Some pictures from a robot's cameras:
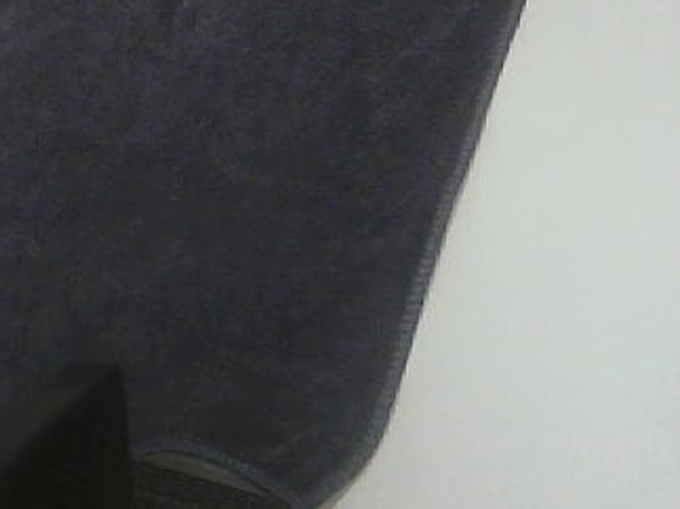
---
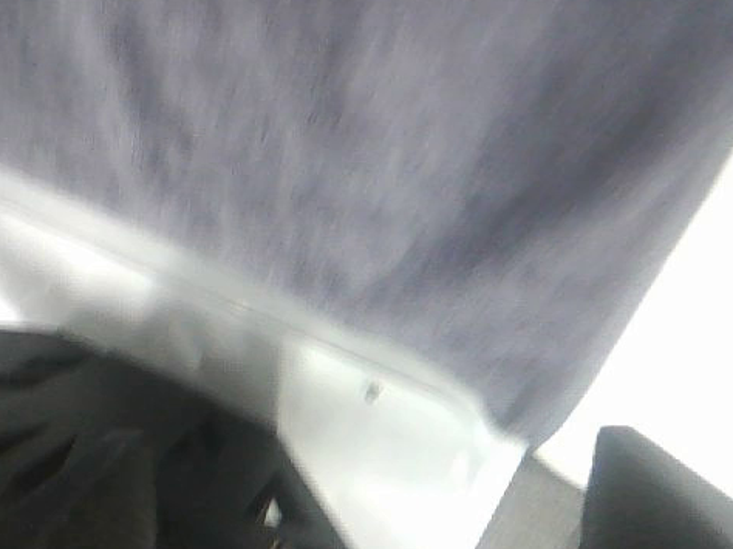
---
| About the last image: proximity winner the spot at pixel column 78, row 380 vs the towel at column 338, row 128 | towel at column 338, row 128 |
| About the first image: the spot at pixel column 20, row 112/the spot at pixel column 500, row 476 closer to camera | spot at pixel column 500, row 476 |
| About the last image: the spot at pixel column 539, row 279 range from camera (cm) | 20.2 |
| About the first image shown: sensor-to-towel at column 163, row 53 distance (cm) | 42.0 |
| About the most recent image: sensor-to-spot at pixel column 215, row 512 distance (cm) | 42.0 |
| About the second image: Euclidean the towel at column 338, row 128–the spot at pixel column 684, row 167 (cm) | 8.2 |
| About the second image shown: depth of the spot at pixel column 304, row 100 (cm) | 19.5 |
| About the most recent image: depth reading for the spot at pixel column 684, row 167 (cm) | 17.4 |
